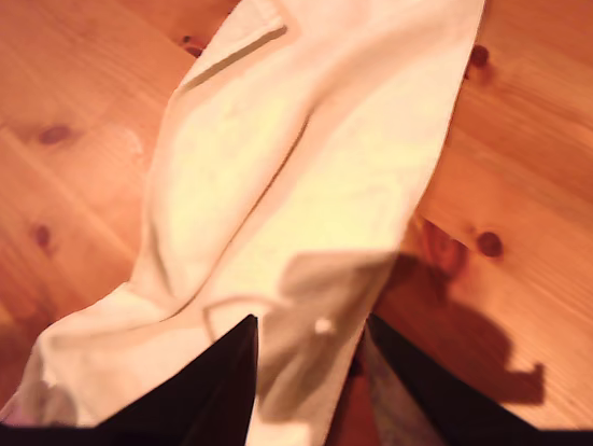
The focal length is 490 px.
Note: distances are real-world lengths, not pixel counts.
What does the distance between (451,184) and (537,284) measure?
7.7 centimetres

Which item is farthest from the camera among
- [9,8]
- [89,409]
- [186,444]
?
[9,8]

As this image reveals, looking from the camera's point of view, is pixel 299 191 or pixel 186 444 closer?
pixel 186 444

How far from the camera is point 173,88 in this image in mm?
382

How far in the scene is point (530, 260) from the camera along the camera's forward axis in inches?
11.07

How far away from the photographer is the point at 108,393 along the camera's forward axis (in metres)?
0.318

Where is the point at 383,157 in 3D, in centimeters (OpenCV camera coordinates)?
(5.7, -4.3, 32.2)

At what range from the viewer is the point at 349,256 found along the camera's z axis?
0.308 meters

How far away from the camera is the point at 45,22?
437 millimetres

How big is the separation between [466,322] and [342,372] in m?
0.077

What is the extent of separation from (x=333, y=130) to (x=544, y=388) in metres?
0.201

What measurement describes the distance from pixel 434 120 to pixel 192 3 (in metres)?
0.223

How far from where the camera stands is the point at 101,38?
41.5cm

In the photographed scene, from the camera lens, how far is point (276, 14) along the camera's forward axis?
0.368 m

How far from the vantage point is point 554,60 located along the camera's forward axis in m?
0.313

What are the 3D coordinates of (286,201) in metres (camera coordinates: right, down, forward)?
(-0.007, -0.014, 0.330)

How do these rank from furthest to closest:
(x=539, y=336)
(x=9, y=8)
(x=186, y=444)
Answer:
(x=9, y=8), (x=539, y=336), (x=186, y=444)

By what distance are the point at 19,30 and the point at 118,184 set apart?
0.198 metres

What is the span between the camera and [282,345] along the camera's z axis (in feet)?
0.990

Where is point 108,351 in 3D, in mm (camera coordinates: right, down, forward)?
(-125, 86, 328)

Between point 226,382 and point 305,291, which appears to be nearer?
point 226,382

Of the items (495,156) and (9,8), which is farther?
(9,8)

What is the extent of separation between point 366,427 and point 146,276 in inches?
6.83
